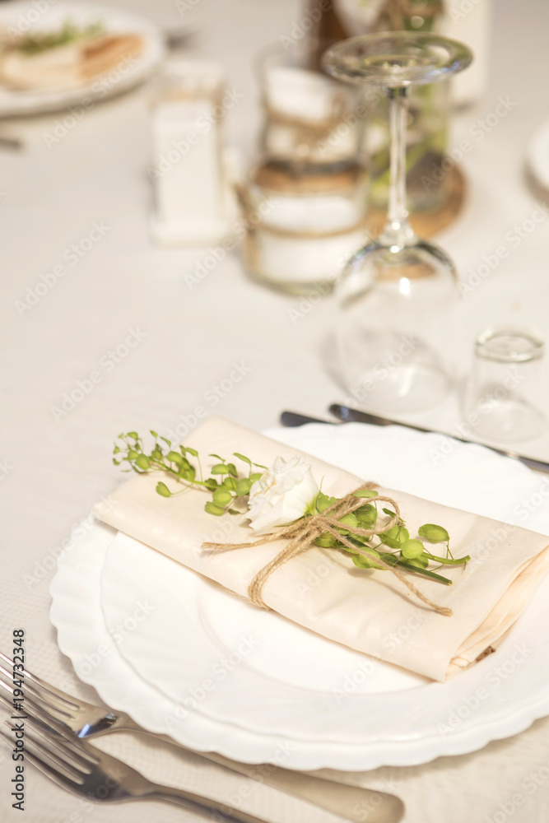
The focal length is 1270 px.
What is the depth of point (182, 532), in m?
0.560
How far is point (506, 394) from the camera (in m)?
0.670
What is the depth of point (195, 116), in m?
0.821
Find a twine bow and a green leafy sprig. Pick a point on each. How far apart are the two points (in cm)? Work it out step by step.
Twine bow: at (314, 530), depth ≈ 54.4 cm
Green leafy sprig: at (241, 486), depth ≈ 56.4 cm
Difference across the image ≈ 3.6 cm
Depth difference = 56.4 - 54.4 = 2.0 cm
Distance = √(difference across the image² + depth difference²) = √(3.6² + 2.0²) = 4.1 cm
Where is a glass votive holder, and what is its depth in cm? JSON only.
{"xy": [302, 225], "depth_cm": 77.0}
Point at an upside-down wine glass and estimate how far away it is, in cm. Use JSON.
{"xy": [396, 262], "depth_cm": 67.0}
